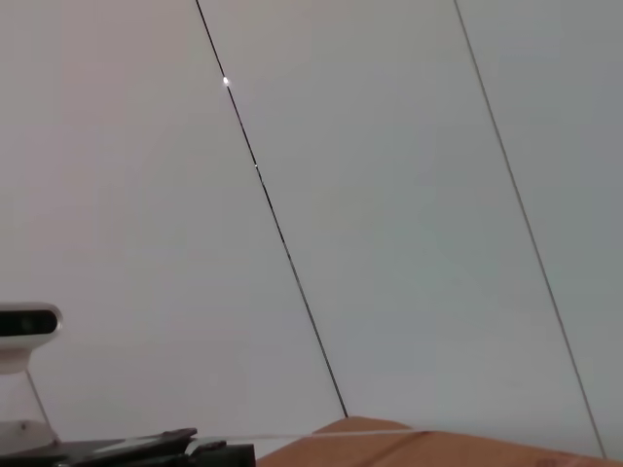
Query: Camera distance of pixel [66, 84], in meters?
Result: Around 0.755 meters
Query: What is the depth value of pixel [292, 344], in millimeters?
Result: Around 774 millimeters
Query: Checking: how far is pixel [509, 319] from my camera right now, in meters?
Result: Around 0.696 meters
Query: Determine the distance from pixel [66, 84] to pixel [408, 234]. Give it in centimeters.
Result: Around 47.1 centimeters
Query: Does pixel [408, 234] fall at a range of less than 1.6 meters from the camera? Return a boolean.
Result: True
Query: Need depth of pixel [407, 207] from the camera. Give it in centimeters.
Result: Around 70.3 centimeters
